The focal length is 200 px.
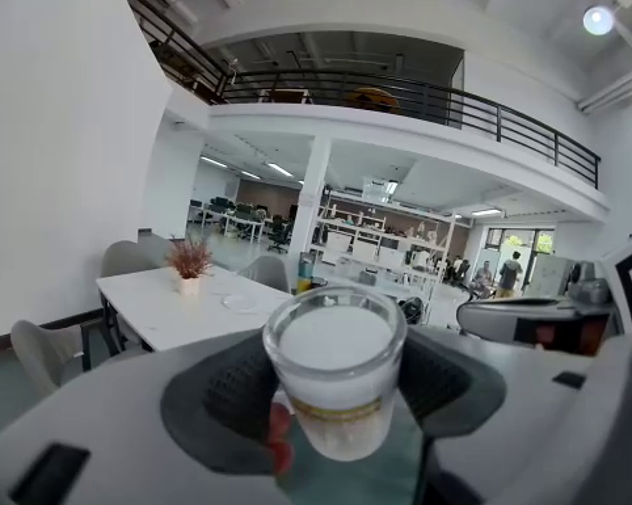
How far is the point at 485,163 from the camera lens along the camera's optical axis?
2004 mm

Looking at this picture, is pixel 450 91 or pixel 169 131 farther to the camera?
pixel 169 131

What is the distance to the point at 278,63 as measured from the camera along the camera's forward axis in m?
4.701

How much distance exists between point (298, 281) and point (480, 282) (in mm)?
5193

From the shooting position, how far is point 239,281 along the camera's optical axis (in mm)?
1117

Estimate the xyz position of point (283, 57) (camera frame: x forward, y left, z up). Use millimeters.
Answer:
(4486, 1174, 6095)

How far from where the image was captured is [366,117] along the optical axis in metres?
2.315

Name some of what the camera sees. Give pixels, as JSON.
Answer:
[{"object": "clear glass cup", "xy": [335, 371]}]

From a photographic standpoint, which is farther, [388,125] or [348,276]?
[348,276]

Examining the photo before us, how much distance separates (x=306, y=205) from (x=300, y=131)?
1167 millimetres

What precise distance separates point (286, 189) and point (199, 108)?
398.2 cm

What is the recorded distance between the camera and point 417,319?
2.378 meters

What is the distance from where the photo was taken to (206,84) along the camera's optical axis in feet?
10.133

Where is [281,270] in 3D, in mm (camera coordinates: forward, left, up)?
(1531, 269, -144)

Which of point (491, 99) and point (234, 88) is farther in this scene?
point (234, 88)

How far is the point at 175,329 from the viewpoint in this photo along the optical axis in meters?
0.601

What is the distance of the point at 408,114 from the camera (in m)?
2.595

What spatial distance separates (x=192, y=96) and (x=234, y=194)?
4509mm
